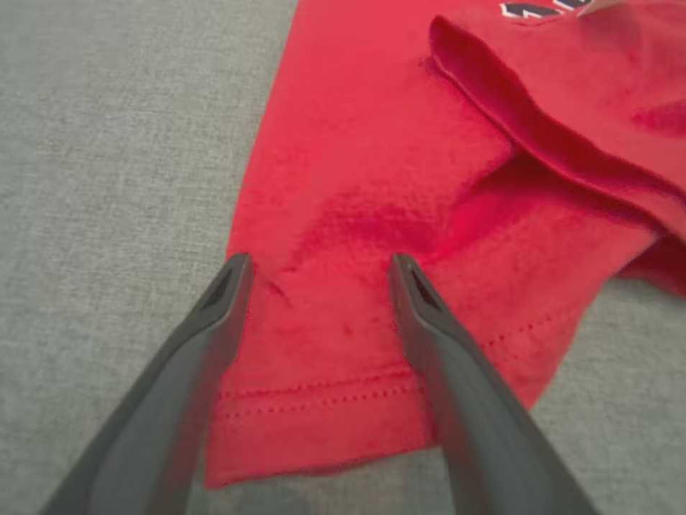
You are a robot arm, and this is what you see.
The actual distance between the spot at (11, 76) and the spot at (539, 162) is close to 20.8 centimeters.
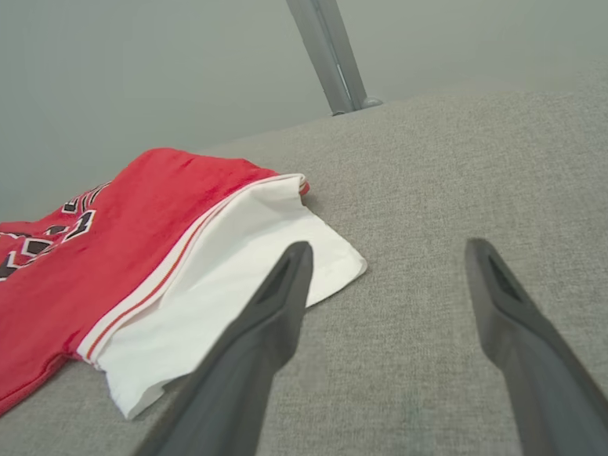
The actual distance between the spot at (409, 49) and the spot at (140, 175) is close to 49.7 centimeters.
